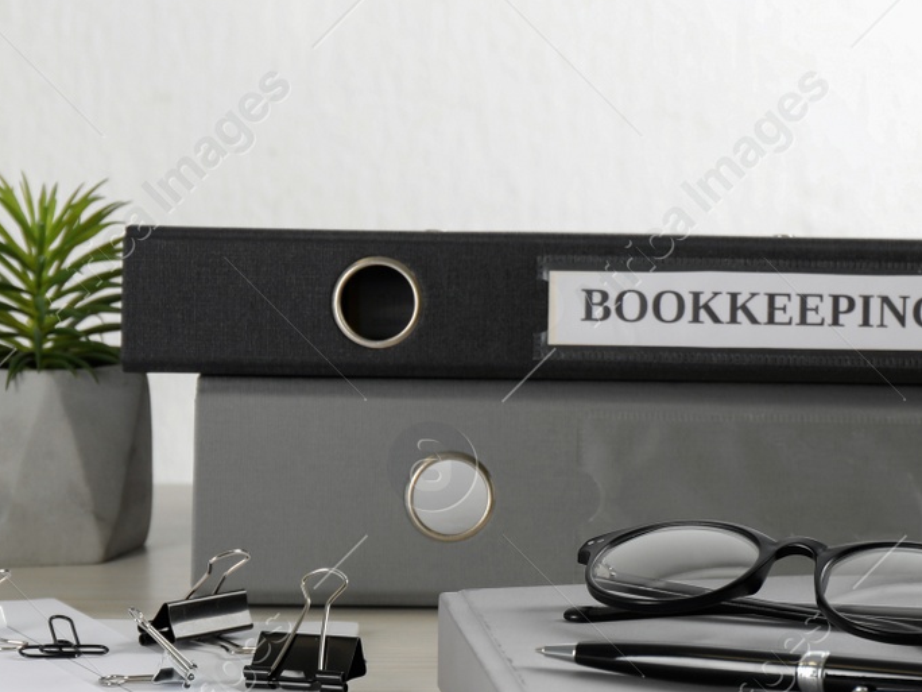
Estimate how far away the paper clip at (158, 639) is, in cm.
55.4
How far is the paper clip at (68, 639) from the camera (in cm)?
57.8
